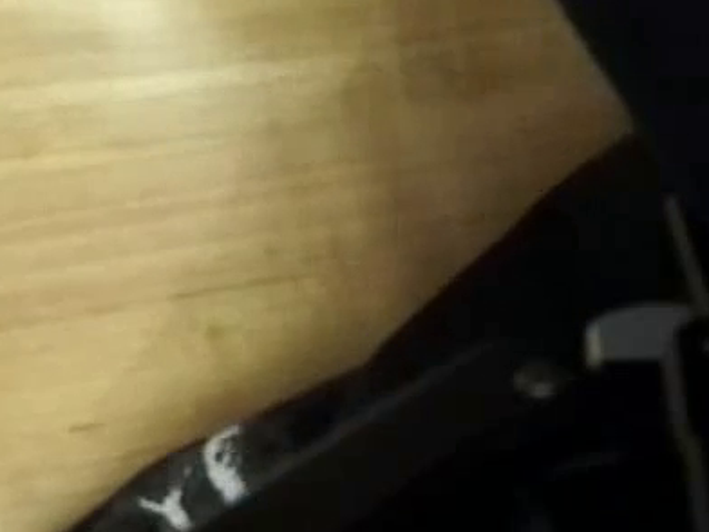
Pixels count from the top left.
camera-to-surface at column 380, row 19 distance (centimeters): 20.4
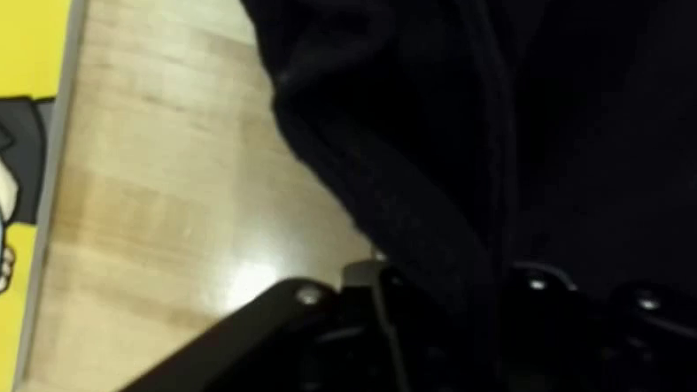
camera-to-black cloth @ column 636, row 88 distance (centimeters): 20.3
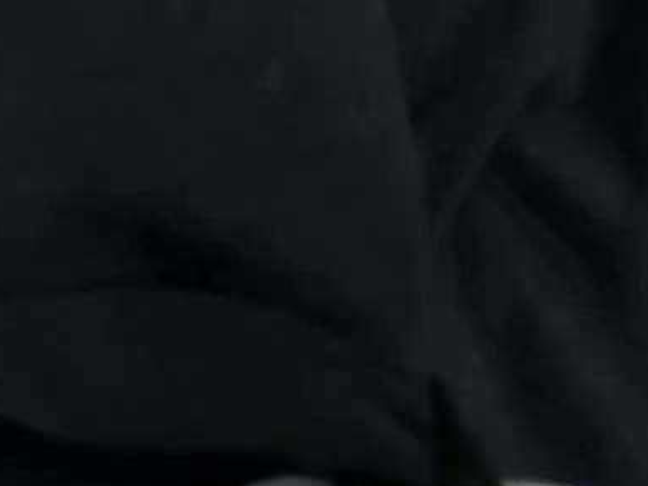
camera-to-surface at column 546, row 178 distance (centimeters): 33.7
